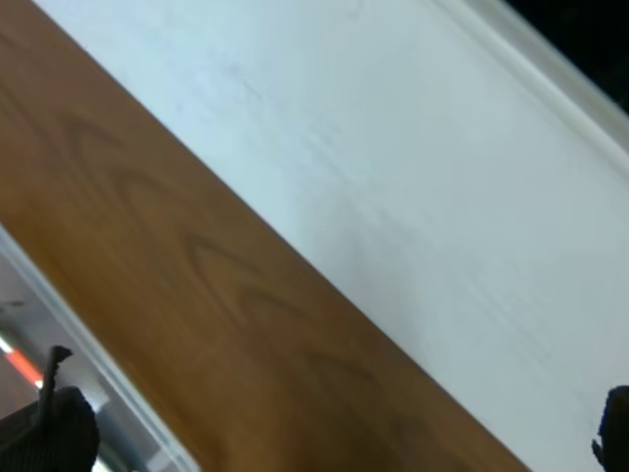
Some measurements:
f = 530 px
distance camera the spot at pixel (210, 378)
55.1cm

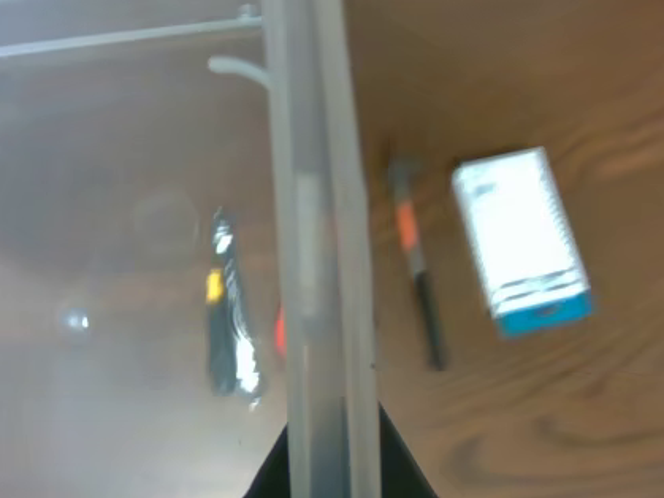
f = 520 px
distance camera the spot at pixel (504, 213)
45.6cm

